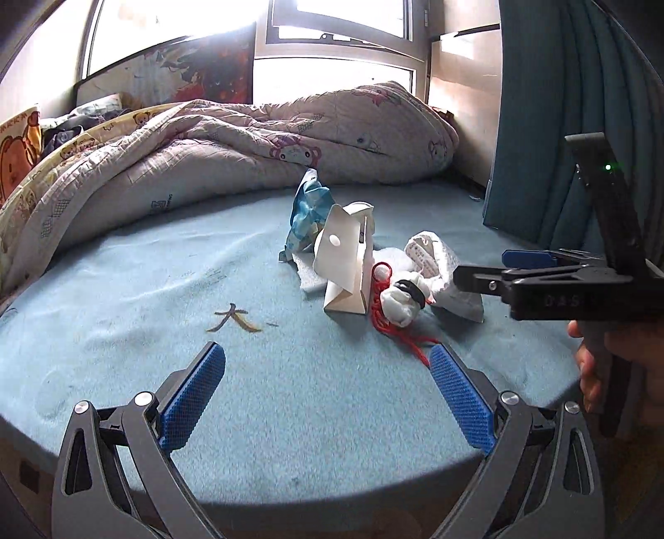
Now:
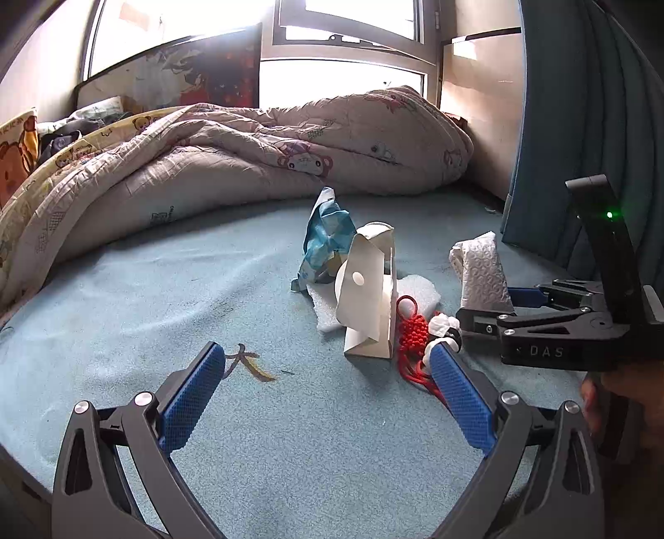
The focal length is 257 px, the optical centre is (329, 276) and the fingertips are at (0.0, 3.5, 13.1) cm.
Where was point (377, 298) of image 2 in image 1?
[352, 257]
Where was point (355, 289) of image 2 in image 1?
[331, 249]
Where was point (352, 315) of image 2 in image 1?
[328, 270]
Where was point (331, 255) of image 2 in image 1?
[313, 226]
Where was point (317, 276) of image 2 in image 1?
[303, 248]
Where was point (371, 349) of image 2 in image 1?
[348, 304]
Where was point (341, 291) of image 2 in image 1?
[318, 249]
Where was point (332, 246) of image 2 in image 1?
[313, 217]
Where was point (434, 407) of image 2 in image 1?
[406, 355]
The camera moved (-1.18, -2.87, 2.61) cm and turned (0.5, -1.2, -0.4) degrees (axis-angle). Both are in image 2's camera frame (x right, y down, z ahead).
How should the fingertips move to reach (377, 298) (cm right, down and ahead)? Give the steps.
Same point in image 1: (352, 257)
Lens distortion: small
Without the rotation = (352, 257) rotated by (-0.5, 1.2, 0.4) degrees = (358, 259)
Parallax in y = 259 - 298 = -39 px
Pixels from centre = 259 - 276 = -17 px
Depth = (focal length * move down - pixels from centre * move ahead) / parallax = (257 * (-2.87) - (-17) * 2.61) / (-39) = (-737.59 - (-44.37)) / (-39) = -693.22 / (-39) = 17.8 cm
Right of the camera = (x - centre x) * depth / focal length = (377 - 329) * 17.8 / 257 = 3.3 cm
Down from the camera = (y - centre y) * depth / focal length = (298 - 276) * 17.8 / 257 = 1.5 cm
From the fingertips = (right, down, depth) - fingertips = (3.3, 1.5, 17.8) - (0.0, 3.5, 13.1) = (3.3, -2.0, 4.7) cm
Is that point where the fingertips would close? no
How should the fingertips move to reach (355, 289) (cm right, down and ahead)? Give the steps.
Same point in image 1: (331, 249)
Lens distortion: small
Without the rotation = (331, 249) rotated by (-0.5, 1.2, 0.4) degrees = (337, 251)
Parallax in y = 251 - 289 = -38 px
Pixels from centre = 251 - 276 = -25 px
Depth = (focal length * move down - pixels from centre * move ahead) / parallax = (257 * (-2.87) - (-25) * 2.61) / (-38) = (-737.59 - (-65.25)) / (-38) = -672.34 / (-38) = 17.7 cm
Right of the camera = (x - centre x) * depth / focal length = (355 - 329) * 17.7 / 257 = 1.8 cm
Down from the camera = (y - centre y) * depth / focal length = (289 - 276) * 17.7 / 257 = 0.9 cm
From the fingertips = (right, down, depth) - fingertips = (1.8, 0.9, 17.7) - (0.0, 3.5, 13.1) = (1.8, -2.6, 4.6) cm
Is that point where the fingertips would close? no
